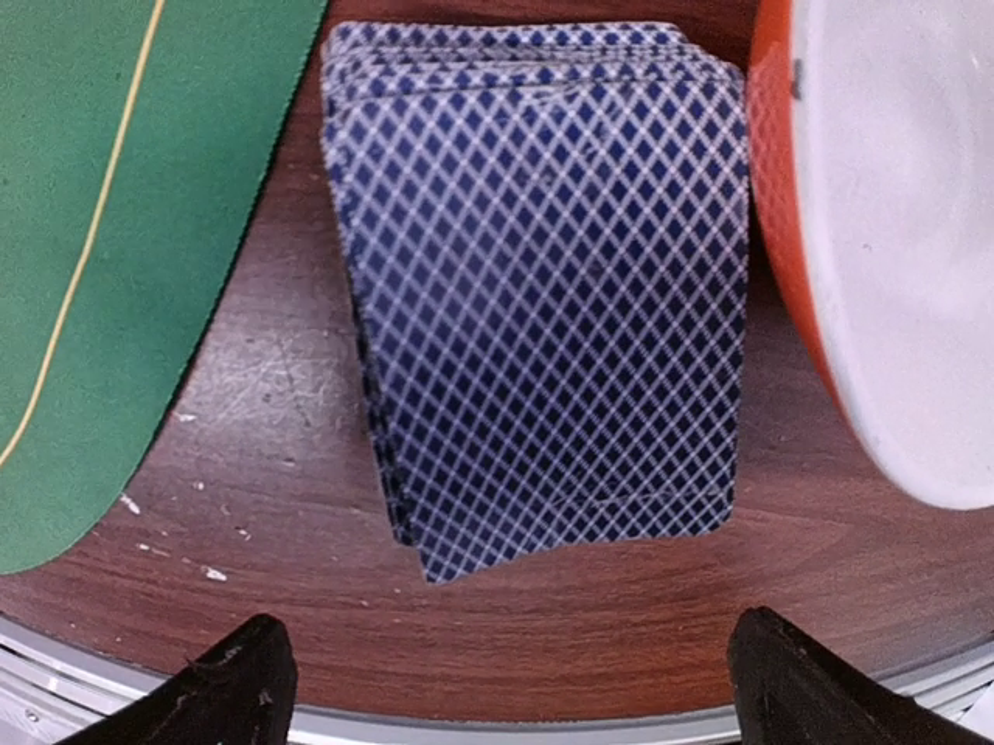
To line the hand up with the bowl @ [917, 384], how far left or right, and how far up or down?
7.0 centimeters to the right, 5.6 centimeters up
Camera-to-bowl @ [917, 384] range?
7.2 centimeters
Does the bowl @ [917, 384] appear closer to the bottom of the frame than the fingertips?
no
